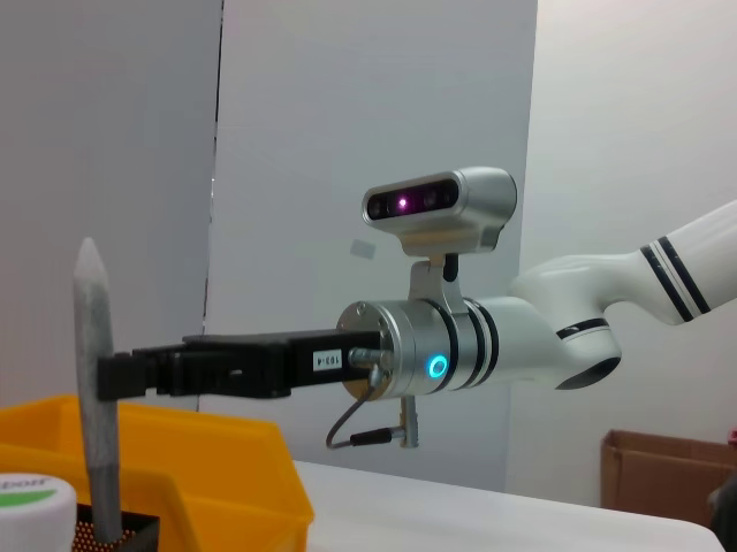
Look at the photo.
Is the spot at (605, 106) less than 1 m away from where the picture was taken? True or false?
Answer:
False.
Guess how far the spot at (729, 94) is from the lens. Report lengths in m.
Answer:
2.372
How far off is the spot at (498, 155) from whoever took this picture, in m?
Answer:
0.890
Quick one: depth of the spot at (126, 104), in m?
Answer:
0.729
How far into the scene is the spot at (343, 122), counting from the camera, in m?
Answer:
0.901
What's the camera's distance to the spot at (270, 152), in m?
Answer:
0.911
